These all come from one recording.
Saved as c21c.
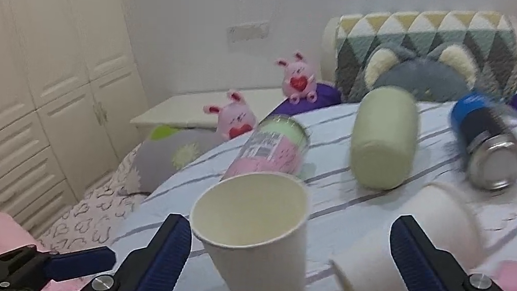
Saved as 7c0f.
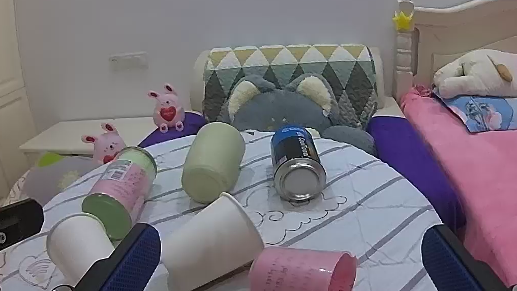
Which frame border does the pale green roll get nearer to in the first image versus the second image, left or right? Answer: right
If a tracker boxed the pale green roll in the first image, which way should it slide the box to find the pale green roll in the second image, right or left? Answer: left
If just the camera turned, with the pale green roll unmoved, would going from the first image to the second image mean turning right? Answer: yes
